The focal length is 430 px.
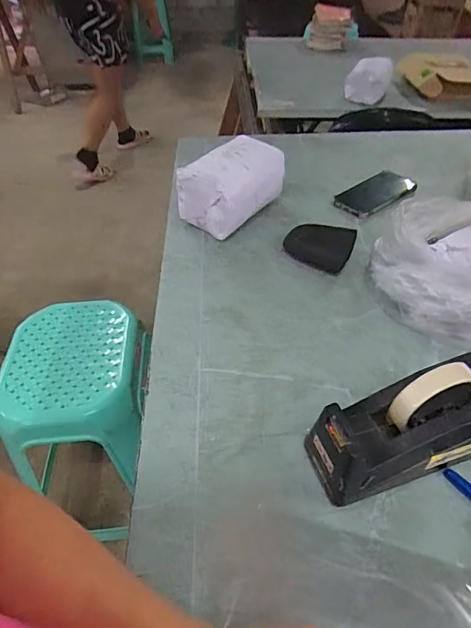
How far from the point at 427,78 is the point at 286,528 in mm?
1908

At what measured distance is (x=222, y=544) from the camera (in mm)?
414

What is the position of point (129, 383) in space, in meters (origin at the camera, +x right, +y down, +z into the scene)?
(-0.210, 0.137, 0.858)

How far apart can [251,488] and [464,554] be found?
0.207 m

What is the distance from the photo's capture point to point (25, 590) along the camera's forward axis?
0.276m

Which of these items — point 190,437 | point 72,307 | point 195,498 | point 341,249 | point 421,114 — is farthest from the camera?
point 421,114

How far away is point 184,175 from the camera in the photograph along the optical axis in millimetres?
728

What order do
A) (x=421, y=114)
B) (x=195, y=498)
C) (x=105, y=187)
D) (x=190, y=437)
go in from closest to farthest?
(x=195, y=498), (x=190, y=437), (x=421, y=114), (x=105, y=187)

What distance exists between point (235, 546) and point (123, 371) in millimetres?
536

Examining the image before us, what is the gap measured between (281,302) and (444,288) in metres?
0.222

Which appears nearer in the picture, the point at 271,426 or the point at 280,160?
the point at 271,426

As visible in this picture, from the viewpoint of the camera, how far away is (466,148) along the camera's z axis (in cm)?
94.8

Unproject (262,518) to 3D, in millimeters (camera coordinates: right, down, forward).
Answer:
(26, 202, 429)

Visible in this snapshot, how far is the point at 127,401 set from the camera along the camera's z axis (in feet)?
2.795

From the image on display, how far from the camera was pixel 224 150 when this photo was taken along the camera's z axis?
748 mm

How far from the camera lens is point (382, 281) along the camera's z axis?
24.64 inches

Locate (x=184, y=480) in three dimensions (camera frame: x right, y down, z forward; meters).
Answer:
(-0.053, 0.175, 0.455)

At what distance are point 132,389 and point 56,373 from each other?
168mm

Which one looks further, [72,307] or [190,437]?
[72,307]

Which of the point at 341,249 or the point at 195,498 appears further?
the point at 341,249

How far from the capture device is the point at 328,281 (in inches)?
27.24

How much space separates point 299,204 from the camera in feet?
2.841

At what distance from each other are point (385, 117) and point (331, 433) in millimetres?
1384
